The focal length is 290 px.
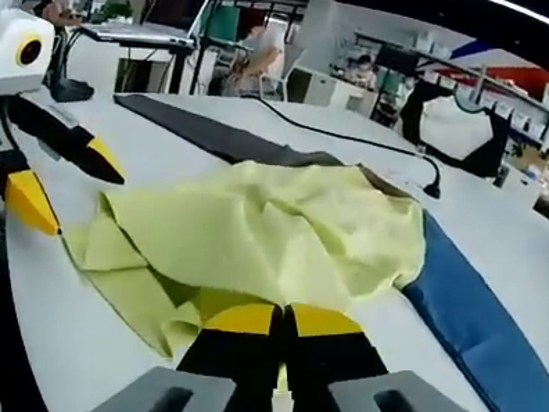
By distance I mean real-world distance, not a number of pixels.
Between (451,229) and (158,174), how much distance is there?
1.354 feet

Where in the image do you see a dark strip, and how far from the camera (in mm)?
(218, 125), 486 mm

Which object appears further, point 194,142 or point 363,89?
point 363,89

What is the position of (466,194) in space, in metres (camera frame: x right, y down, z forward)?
(0.461, -0.014, 0.596)

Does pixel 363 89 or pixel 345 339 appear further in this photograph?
pixel 363 89

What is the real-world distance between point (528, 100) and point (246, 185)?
201.89 inches

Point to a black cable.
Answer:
(350, 138)

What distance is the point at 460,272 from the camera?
0.921ft

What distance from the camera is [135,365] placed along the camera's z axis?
0.415 ft

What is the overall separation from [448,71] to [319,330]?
5437 millimetres

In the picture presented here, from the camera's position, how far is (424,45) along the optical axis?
13.534 feet

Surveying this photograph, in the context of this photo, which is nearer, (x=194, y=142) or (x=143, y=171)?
(x=143, y=171)

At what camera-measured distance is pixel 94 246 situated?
177mm

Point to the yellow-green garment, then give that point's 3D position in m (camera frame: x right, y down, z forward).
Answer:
(287, 235), at (0.010, 0.022, 0.222)

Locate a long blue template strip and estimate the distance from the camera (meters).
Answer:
(483, 330), 0.203 meters

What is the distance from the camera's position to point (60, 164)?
247mm

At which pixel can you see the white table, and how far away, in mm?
[71,322], 129 mm

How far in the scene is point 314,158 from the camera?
456 mm

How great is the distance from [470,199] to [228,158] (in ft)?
1.84

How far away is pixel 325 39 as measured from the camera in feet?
17.72

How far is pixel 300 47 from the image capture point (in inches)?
94.27

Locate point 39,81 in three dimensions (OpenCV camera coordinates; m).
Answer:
(-0.207, -0.099, 0.175)
